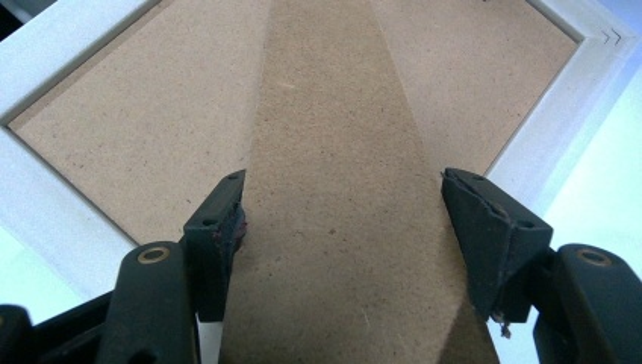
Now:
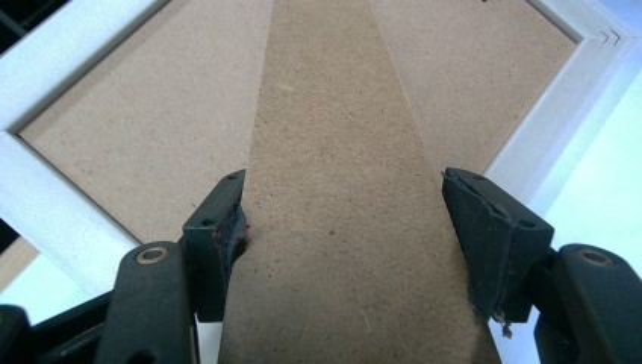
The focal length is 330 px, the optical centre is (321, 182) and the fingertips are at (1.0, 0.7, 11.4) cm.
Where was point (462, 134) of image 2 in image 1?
[464, 131]
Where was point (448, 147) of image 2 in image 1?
[451, 145]
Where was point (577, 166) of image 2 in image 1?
[575, 166]
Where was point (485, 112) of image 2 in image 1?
[487, 110]
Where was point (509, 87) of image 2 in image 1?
[511, 85]
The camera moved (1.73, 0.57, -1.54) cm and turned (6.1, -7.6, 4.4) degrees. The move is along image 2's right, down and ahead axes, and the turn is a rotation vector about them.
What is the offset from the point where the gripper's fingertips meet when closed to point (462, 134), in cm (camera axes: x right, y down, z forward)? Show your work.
Match in image 1: (464, 131)
Lens distortion: small
Without the rotation = (464, 131) rotated by (-6.1, 7.6, -4.4) degrees = (514, 151)
Parallax in x = 514 − 462 = 52 px
Pixels from centre = 514 − 321 = 193 px
Depth = (focal length × move right − pixels from centre × move ahead) ÷ parallax = (330 × 1.73 − 193 × (-1.54)) ÷ 52 = (570.9 − (-297.22)) ÷ 52 = 868.12 ÷ 52 = 16.7 cm
Right of the camera = (x − centre x) × depth ÷ focal length = (462 − 321) × 16.7 ÷ 330 = 7.1 cm
Down from the camera = (y − centre y) × depth ÷ focal length = (134 − 182) × 16.7 ÷ 330 = -2.4 cm
From the fingertips = (right, down, depth) − fingertips = (7.1, -2.4, 16.7) − (1.0, 0.7, 11.4) = (6.1, -3.1, 5.3) cm
Between the fingers? no
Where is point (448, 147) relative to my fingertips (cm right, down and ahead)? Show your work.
Match in image 1: (451, 145)
Lens distortion: small
Without the rotation = (451, 145) rotated by (-6.1, 7.6, -4.4) degrees = (501, 167)
Parallax in x = 501 − 448 = 53 px
Pixels from centre = 501 − 321 = 180 px
Depth = (focal length × move right − pixels from centre × move ahead) ÷ parallax = (330 × 1.73 − 180 × (-1.54)) ÷ 53 = (570.9 − (-277.2)) ÷ 53 = 848.1 ÷ 53 = 16.0 cm
Right of the camera = (x − centre x) × depth ÷ focal length = (448 − 321) × 16.0 ÷ 330 = 6.2 cm
Down from the camera = (y − centre y) × depth ÷ focal length = (147 − 182) × 16.0 ÷ 330 = -1.7 cm
From the fingertips = (right, down, depth) − fingertips = (6.2, -1.7, 16.0) − (1.0, 0.7, 11.4) = (5.2, -2.4, 4.6) cm
Between the fingers? no
